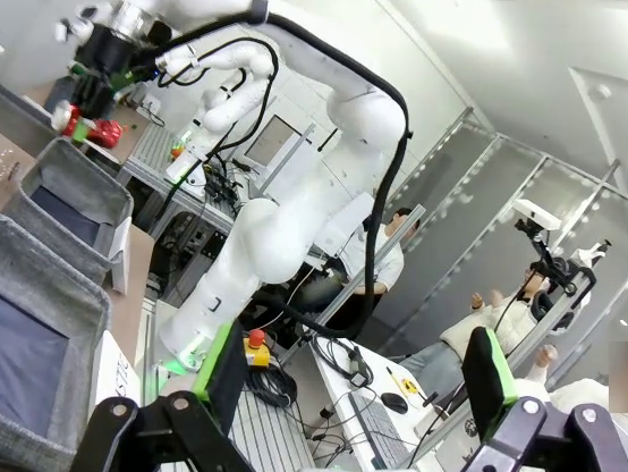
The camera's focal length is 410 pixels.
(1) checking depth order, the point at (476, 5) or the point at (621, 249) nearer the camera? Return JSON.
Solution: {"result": "point at (621, 249)"}
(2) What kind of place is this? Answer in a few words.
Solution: a robotics lab or workshop
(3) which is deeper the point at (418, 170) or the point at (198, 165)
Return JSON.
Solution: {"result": "point at (418, 170)"}
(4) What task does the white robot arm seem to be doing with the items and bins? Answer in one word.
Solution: Sorting
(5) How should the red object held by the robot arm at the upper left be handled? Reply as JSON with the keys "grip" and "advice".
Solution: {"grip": "gentle but secure", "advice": "Hold it steady over the bin and lower it before letting go, so it isn't dropped or crushed."}
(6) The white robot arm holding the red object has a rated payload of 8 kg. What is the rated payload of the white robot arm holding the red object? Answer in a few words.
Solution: 8 kg
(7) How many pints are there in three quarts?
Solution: There are six pints in three quarts.
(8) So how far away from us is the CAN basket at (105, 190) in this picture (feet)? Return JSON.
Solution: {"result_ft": 2.7}
